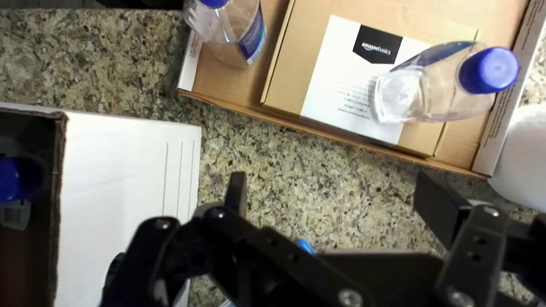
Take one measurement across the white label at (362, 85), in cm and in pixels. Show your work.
Physical size ≈ 12.8 cm
Edges: (348, 130), (380, 30)
Size in pixels = √((380 − 348)² + (130 − 30)²) = 105 px
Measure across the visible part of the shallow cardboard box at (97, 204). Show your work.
Physical size ≈ 23.1 cm
Edges: (32, 204), (196, 204)
Size in pixels = 196 − 32 = 164 px
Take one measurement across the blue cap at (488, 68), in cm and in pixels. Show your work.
Physical size ≈ 3.0 cm
Edges: (483, 49), (494, 92)
Size in pixels = √((494 − 483)² + (92 − 49)²) = 44 px
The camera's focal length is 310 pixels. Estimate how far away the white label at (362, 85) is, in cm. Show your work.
Depth = focal length × physical size ÷ size in pixels = 310 × 12.8 ÷ 105 = 37.8 cm
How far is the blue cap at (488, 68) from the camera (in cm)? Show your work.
Depth = focal length × physical size ÷ size in pixels = 310 × 3.0 ÷ 44 = 21.1 cm
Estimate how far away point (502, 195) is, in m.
0.414
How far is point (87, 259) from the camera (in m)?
0.204
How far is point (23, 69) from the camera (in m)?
0.432
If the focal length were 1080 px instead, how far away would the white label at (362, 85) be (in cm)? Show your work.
Depth = focal length × physical size ÷ size in pixels = 1080 × 12.8 ÷ 105 = 131.7 cm
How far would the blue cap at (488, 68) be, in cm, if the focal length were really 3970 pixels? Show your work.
Depth = focal length × physical size ÷ size in pixels = 3970 × 3.0 ÷ 44 = 270.7 cm
